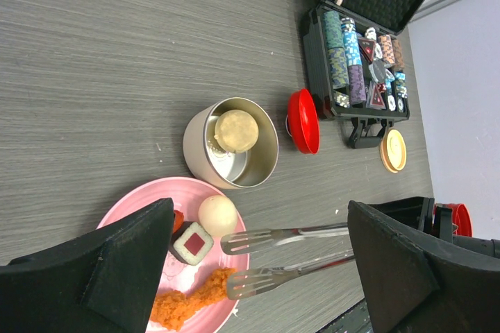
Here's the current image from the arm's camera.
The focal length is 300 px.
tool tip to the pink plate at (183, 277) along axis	5 centimeters
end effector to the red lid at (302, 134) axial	25 centimeters
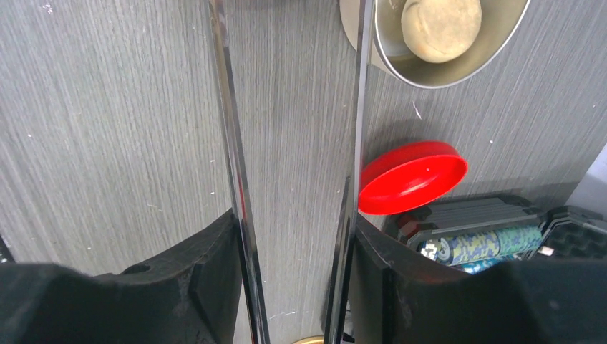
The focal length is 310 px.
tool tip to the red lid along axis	14 centimeters
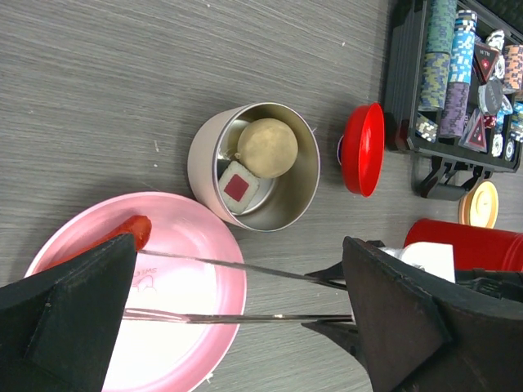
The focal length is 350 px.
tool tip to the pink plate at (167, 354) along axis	2 centimeters
